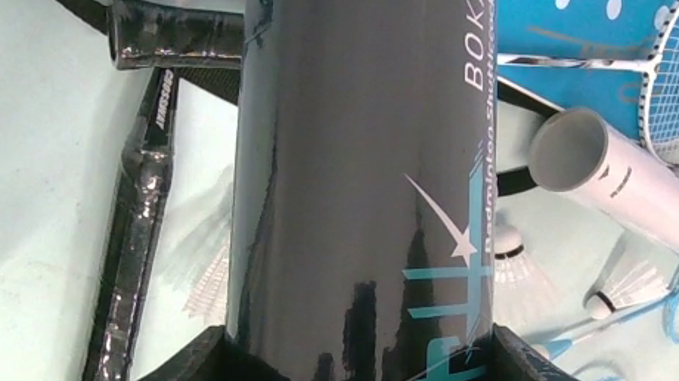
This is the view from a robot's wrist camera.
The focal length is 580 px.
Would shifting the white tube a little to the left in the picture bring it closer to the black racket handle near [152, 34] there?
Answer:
yes
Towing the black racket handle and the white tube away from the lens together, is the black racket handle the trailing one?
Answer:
yes
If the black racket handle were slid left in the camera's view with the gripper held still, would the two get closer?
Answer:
no
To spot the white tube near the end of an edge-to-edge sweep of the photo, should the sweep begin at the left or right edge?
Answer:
left
